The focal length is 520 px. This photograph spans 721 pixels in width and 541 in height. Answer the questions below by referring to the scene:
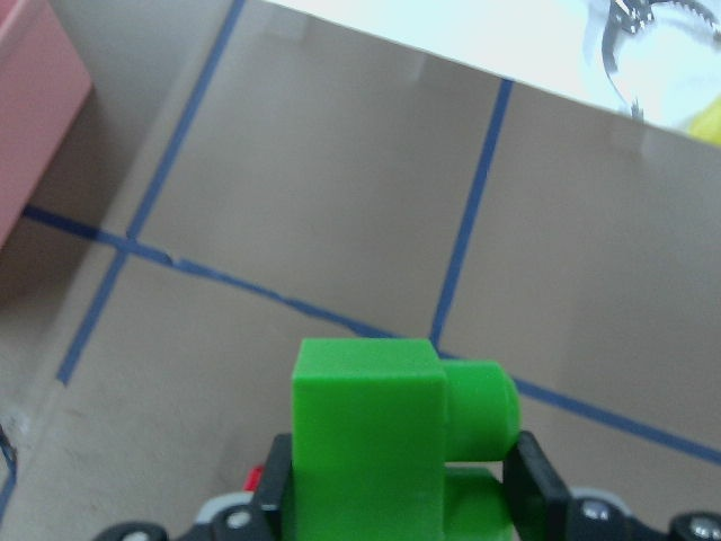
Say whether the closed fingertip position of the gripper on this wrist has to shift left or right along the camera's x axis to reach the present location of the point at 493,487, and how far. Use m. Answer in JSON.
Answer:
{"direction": "right", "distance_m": 0.024}

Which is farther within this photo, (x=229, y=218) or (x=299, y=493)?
(x=229, y=218)

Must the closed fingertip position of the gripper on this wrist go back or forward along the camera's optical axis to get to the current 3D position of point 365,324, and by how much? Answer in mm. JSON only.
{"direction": "forward", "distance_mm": 220}

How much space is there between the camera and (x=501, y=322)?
0.383m

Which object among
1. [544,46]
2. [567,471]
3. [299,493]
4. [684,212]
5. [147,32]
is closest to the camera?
[299,493]

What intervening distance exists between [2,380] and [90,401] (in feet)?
0.213

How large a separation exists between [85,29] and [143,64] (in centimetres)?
6.3

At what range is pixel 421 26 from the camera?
0.539m

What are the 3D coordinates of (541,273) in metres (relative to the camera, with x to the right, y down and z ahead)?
(0.134, 0.002, 0.394)

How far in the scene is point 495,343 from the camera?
379mm

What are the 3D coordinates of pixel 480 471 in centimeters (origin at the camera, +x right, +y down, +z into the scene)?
(3.3, 5.6, 14.5)

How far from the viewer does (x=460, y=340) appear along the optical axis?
379 mm

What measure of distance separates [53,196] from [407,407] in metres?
0.380

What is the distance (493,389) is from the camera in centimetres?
13.6

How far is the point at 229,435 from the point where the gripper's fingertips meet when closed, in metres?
0.229

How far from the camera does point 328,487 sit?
0.126 metres

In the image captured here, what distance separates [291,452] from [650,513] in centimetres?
32.4

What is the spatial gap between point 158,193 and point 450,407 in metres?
0.338

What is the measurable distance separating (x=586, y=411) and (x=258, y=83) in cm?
35.6

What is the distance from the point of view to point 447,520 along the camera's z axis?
13.5 centimetres

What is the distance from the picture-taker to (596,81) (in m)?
0.526

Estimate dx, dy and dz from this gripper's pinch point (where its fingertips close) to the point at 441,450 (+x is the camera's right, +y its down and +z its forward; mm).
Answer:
(7, -15, -35)

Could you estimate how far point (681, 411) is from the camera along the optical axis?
370 millimetres

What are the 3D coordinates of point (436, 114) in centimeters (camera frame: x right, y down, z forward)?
(6.0, -12.7, 42.8)

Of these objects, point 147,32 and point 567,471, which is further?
point 147,32

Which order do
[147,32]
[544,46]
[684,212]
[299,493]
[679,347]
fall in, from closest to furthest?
[299,493], [679,347], [684,212], [147,32], [544,46]

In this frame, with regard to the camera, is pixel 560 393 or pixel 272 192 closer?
pixel 560 393
